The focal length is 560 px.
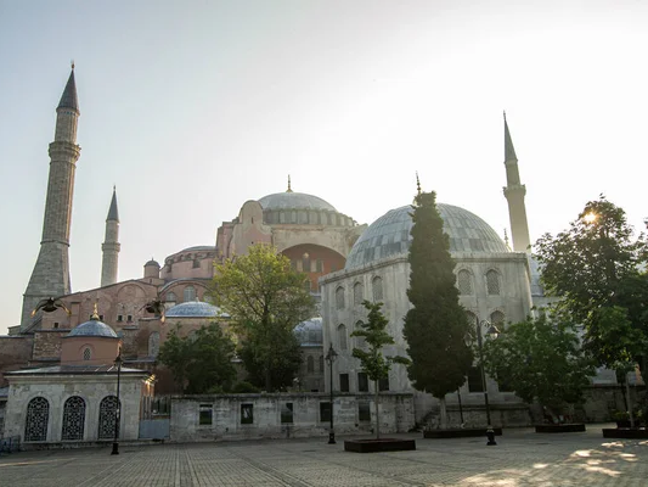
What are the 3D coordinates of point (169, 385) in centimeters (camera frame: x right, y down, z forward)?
(-1005, 922, 3656)

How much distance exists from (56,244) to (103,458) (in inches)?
1392

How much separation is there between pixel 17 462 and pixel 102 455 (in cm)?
266

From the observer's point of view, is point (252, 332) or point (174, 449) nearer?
point (174, 449)

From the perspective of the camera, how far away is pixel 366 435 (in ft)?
83.7

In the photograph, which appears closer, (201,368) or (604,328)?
(604,328)

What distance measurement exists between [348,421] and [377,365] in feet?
29.8

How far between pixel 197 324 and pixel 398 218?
1653 cm

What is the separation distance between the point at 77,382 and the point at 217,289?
31.0ft

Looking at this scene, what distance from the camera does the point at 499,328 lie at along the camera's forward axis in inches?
1162

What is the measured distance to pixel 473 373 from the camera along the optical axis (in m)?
28.9

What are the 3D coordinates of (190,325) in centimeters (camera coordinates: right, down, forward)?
(-959, 589, 4032)

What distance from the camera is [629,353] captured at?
19.6 meters

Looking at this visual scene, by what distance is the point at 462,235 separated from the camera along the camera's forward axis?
32.7 meters

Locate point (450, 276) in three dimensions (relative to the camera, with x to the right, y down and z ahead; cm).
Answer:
(571, 152, 2563)

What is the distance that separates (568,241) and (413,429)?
1140cm

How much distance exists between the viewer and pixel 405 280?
29.9m

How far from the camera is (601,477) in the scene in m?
9.96

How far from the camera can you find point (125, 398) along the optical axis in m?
25.1

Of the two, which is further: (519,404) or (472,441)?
(519,404)

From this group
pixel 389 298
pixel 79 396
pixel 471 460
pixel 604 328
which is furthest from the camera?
pixel 389 298

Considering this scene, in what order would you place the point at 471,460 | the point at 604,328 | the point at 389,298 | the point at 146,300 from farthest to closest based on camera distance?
1. the point at 146,300
2. the point at 389,298
3. the point at 604,328
4. the point at 471,460

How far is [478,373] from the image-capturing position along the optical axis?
28912mm
